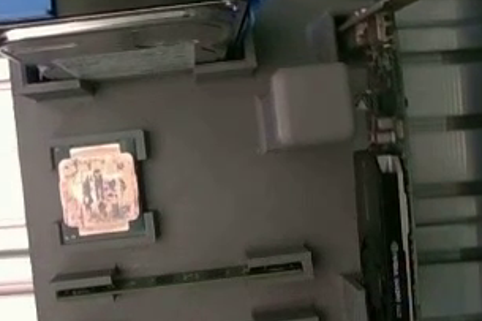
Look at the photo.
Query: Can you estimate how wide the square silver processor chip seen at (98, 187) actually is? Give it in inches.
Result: About 1.7 in, judging by the image.
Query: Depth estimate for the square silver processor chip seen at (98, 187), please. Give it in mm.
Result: It's roughly 347 mm from the lens.
